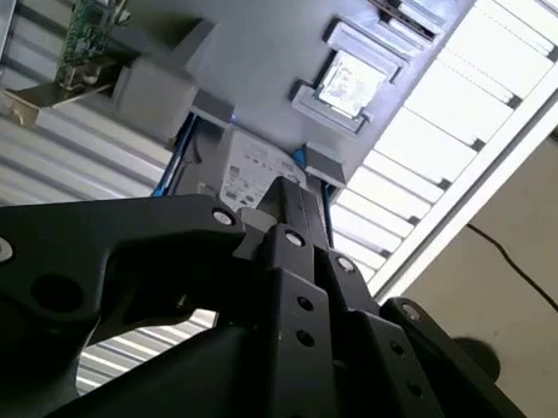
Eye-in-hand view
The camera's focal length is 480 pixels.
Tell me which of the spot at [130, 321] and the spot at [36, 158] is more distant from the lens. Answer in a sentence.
Between the spot at [130, 321] and the spot at [36, 158], the greater distance from the camera belongs to the spot at [36, 158].
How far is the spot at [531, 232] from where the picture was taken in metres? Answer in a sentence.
From where the picture was taken, the spot at [531, 232] is about 1.372 m away.
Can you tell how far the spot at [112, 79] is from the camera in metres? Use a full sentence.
The camera's distance to the spot at [112, 79] comes out to 0.304 m.
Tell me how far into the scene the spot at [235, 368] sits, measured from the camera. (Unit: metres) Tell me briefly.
The spot at [235, 368] is at a depth of 0.078 m.
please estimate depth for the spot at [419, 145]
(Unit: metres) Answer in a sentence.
Seen from the camera, the spot at [419, 145] lies at a depth of 0.375 m.
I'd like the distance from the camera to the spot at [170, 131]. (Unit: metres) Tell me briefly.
The depth of the spot at [170, 131] is 0.216 m.
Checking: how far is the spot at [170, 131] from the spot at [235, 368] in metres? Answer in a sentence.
As the crow flies, the spot at [170, 131] to the spot at [235, 368] is 0.157 m.
